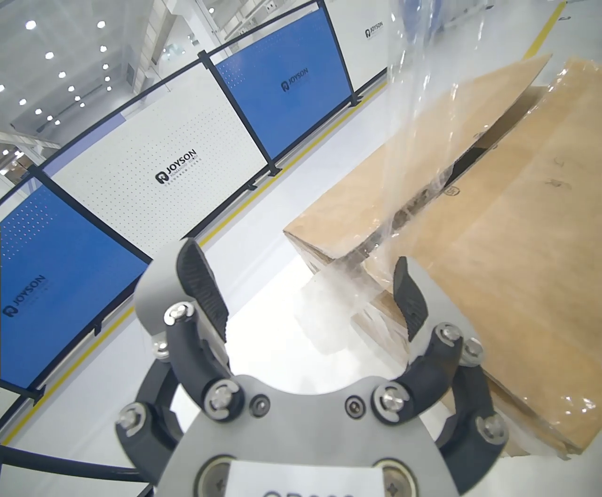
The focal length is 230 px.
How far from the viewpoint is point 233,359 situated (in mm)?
355

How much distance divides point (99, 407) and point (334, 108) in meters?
3.248

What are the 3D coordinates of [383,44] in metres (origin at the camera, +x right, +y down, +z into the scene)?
(0.924, -2.494, 2.602)

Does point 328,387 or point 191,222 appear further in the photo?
point 191,222

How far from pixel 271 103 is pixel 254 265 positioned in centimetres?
162.1

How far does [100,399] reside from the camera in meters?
1.249

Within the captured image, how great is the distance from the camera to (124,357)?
4.657ft

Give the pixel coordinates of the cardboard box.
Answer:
(493, 283)

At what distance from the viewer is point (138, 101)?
61.06 inches

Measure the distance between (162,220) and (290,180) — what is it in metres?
1.158

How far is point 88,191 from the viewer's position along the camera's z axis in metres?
1.517

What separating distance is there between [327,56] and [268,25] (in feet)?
2.235

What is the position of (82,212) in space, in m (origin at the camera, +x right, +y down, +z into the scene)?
(-1.624, -0.262, 1.528)

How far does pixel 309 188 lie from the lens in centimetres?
181.4

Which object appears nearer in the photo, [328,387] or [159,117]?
[328,387]

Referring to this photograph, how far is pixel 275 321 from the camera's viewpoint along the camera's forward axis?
368 millimetres

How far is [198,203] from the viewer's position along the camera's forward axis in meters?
1.994

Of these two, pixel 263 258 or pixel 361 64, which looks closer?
pixel 263 258
